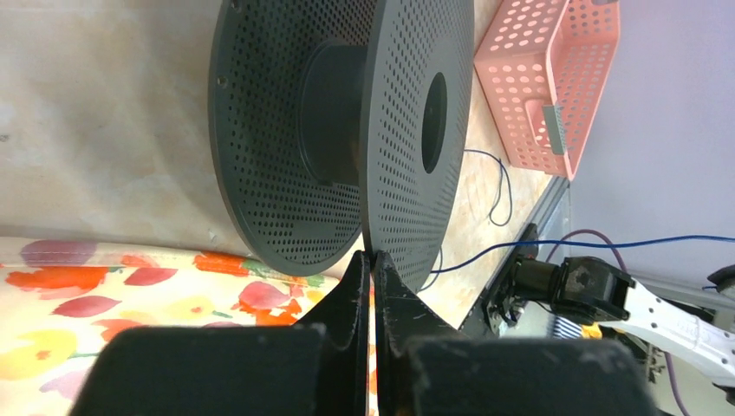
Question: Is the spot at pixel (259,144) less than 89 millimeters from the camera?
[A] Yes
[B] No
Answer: B

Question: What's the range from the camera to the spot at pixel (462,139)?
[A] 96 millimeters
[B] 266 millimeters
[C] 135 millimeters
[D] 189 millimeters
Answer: B

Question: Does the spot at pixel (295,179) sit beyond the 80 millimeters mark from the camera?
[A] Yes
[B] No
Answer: A

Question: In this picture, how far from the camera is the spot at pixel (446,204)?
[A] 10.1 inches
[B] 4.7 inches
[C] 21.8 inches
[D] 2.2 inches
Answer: A

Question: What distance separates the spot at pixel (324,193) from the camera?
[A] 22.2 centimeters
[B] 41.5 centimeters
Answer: A

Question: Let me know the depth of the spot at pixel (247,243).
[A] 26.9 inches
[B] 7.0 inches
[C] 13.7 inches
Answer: B

